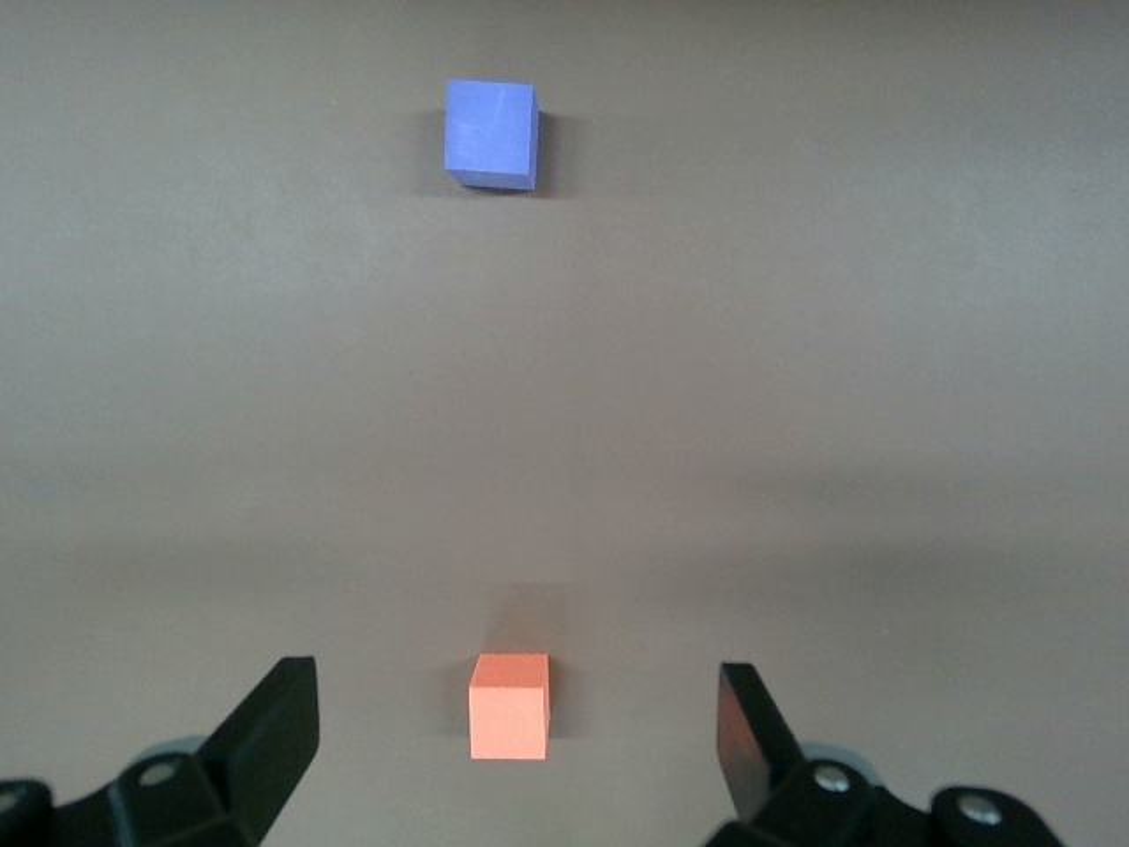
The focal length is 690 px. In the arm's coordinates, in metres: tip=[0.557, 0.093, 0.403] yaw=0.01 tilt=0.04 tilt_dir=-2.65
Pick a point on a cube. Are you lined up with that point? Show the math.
Cube: pixel (512, 680)
Where the gripper would land: (566, 433)
Gap right in the picture: about -0.046 m
Gap up in the picture: about -0.200 m
Picture right, in the arm's axes = (cos(yaw), sin(yaw)) = (cos(0.01), sin(0.01)) = (1.000, 0.010)
Picture up, in the arm's axes = (-sin(yaw), cos(yaw)) = (-0.010, 1.000)
Move = gap right * picture right + gap up * picture up = -0.046 * (1.000, 0.010) + (-0.200) * (-0.010, 1.000) = (-0.044, -0.200) m
New position = tip + move = (0.557, 0.093) + (-0.044, -0.200) = (0.513, -0.107) m
Length of the move = sqrt((-0.044)^2 + (-0.200)^2) = 0.205 m
Lined up (within 0.02 m)? 0.205 >= 0.02, so no
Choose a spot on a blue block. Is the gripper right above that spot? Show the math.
Blue block: pixel (491, 115)
Where the gripper would land: (566, 433)
Gap right in the picture: about -0.048 m
Gap up in the picture: about 0.233 m
Picture right, in the arm's axes = (cos(yaw), sin(yaw)) = (cos(0.01), sin(0.01)) = (1.000, 0.010)
Picture up, in the arm's axes = (-sin(yaw), cos(yaw)) = (-0.010, 1.000)
Move = gap right * picture right + gap up * picture up = -0.048 * (1.000, 0.010) + 0.233 * (-0.010, 1.000) = (-0.050, 0.233) m
New position = tip + move = (0.557, 0.093) + (-0.050, 0.233) = (0.507, 0.326) m
Length of the move = sqrt((-0.050)^2 + 0.233^2) = 0.238 m
Lined up (within 0.02 m)? 0.238 >= 0.02, so no
